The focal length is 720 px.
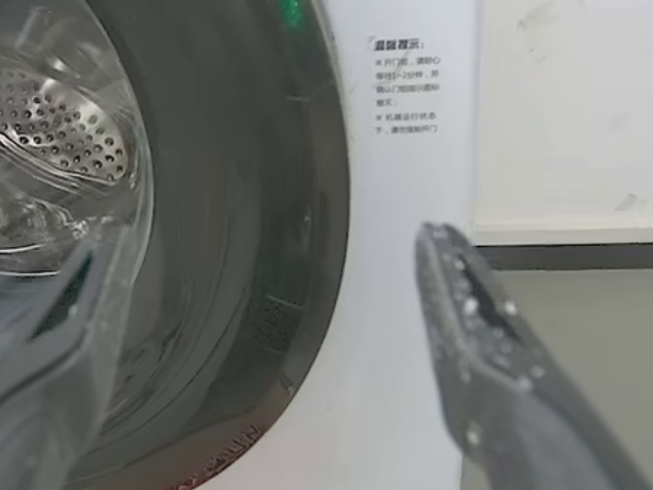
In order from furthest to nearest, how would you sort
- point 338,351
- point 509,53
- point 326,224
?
point 509,53 → point 338,351 → point 326,224

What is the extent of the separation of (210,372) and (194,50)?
165 mm

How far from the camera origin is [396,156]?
35.4cm

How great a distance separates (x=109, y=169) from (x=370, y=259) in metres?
0.166

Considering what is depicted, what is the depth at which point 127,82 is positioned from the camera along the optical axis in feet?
1.097

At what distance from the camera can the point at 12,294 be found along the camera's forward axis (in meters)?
0.454

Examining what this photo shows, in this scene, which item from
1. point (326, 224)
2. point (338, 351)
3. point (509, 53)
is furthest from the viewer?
point (509, 53)

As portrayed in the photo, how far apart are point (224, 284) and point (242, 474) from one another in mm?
188

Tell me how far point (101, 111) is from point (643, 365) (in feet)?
2.396

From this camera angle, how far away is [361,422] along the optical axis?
0.447m

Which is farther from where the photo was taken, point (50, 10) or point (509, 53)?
point (509, 53)

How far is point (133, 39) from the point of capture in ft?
0.995

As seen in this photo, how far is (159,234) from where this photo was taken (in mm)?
356

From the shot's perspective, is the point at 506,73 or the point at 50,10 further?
the point at 506,73

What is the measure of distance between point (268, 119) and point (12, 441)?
23.1cm

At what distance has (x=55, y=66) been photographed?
392mm

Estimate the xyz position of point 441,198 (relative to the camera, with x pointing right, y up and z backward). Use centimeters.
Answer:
(5.6, 2.4, -36.3)

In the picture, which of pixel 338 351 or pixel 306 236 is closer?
pixel 306 236

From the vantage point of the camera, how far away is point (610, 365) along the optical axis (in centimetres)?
88.9

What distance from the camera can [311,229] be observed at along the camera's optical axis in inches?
12.47

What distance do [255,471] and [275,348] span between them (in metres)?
0.161

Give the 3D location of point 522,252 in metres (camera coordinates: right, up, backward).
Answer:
(0.285, -0.009, -1.087)

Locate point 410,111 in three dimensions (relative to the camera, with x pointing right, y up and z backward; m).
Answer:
(0.039, 0.064, -0.342)
